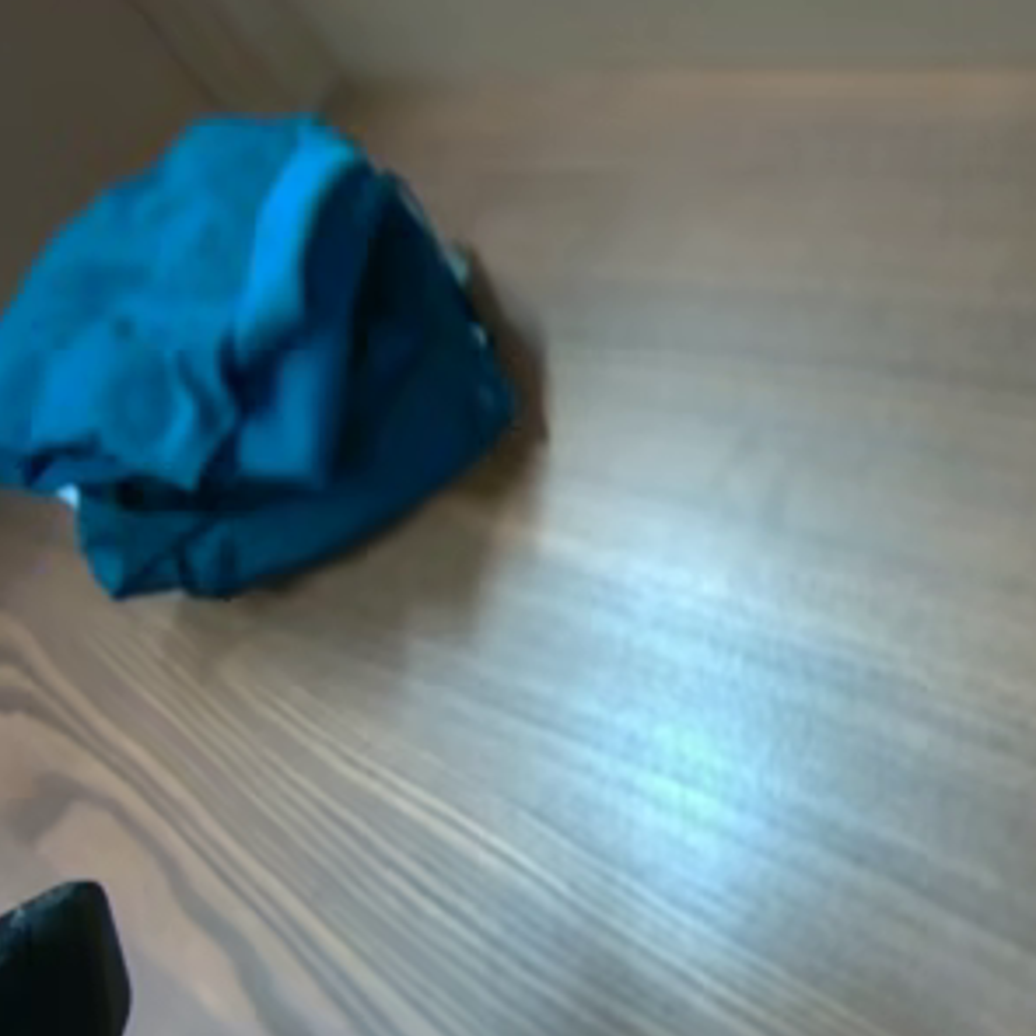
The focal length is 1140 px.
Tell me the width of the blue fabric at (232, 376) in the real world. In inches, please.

9.2 in.

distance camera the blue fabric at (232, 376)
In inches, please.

22.5 in.

